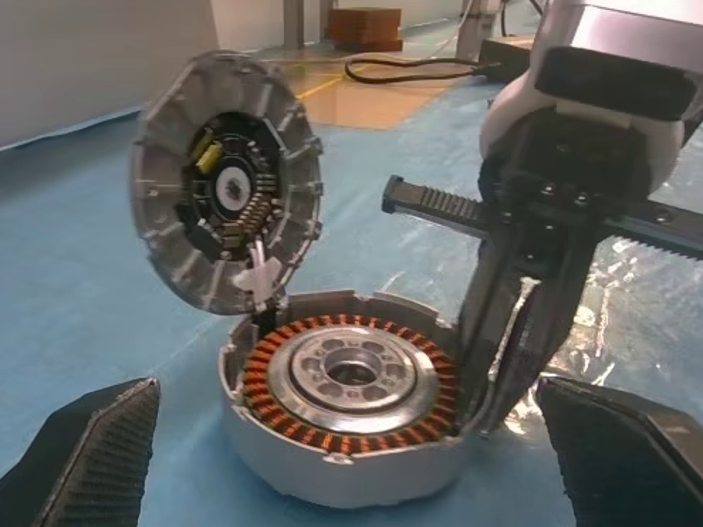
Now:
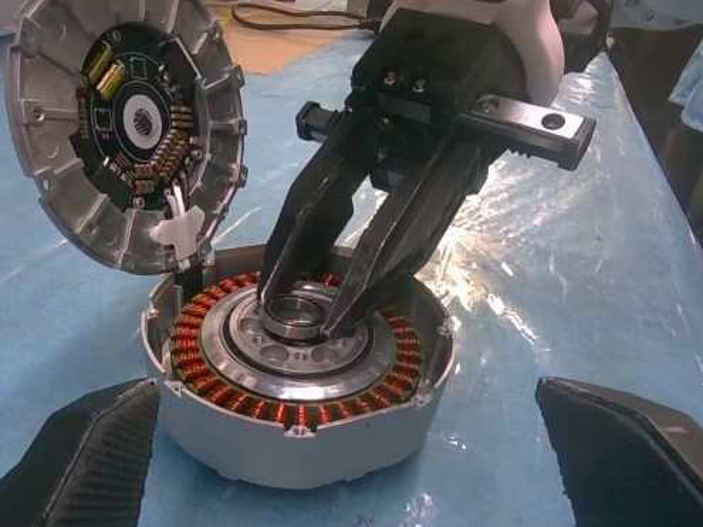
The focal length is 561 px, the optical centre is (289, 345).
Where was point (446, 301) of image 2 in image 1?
[607, 369]
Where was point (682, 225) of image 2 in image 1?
out of view
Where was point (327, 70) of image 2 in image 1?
[444, 121]
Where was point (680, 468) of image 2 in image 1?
on the gripper
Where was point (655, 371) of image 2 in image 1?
out of view
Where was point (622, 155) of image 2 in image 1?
out of view
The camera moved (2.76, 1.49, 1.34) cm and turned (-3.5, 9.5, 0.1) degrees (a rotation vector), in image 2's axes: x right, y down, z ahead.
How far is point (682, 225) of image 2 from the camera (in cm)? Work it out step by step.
Same point in image 1: out of view, so can't triangulate
Estimated depth: about 33.9 cm
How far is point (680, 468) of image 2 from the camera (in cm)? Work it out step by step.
Same point in image 1: it moves with the camera, so can't triangulate
Estimated depth: about 6.8 cm
